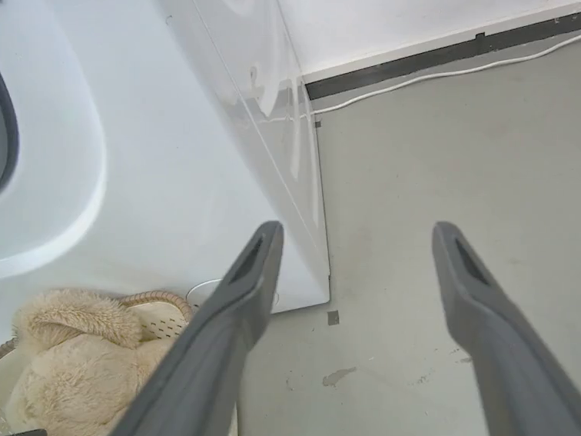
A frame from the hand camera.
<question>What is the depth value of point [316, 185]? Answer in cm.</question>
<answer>The distance from the camera to point [316, 185] is 62.4 cm.</answer>
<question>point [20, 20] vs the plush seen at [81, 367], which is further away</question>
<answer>Measured from the camera, the farther of point [20, 20] and the plush seen at [81, 367] is the plush seen at [81, 367].</answer>
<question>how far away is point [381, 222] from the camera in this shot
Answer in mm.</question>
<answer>The camera is separated from point [381, 222] by 605 mm.</answer>
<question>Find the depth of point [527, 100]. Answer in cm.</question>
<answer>Measured from the camera, point [527, 100] is 65.1 cm away.</answer>
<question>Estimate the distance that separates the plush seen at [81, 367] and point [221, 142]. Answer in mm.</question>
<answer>The Euclidean distance from the plush seen at [81, 367] to point [221, 142] measures 273 mm.</answer>
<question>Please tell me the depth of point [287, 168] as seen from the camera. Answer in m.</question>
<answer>Point [287, 168] appears at a camera distance of 0.451 m.</answer>
